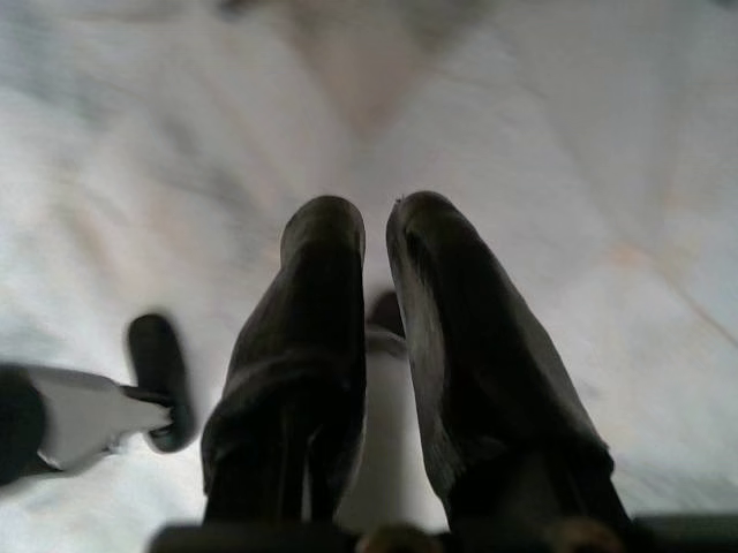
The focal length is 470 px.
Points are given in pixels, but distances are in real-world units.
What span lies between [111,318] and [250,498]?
65.7 centimetres

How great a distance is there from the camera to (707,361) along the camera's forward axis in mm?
631

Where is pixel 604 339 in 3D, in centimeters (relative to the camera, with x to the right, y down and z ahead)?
(32.5, 9.7, 63.0)

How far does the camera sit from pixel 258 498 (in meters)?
0.084

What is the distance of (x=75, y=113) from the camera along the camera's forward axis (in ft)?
2.079

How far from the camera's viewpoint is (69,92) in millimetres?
635

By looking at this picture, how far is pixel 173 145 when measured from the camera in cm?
62.9

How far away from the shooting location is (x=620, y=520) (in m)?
0.081

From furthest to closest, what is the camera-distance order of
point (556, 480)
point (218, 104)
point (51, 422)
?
point (218, 104)
point (51, 422)
point (556, 480)

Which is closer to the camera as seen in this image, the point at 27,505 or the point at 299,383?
the point at 299,383

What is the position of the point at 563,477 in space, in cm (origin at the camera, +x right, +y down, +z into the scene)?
(3.7, 4.0, 8.8)

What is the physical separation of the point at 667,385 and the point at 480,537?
0.698m

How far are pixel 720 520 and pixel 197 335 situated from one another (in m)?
0.643

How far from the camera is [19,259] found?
64.6 cm

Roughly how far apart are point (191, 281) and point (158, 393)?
15.3 cm

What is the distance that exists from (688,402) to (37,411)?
766 mm

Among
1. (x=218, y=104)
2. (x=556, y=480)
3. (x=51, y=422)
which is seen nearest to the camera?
(x=556, y=480)

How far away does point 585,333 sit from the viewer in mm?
630

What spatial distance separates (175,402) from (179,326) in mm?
103

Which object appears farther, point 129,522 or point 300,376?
point 129,522

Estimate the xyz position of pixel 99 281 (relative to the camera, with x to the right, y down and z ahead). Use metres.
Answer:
(-0.378, 0.018, 0.643)

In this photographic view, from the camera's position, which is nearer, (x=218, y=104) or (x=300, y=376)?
(x=300, y=376)

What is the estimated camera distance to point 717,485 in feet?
2.081
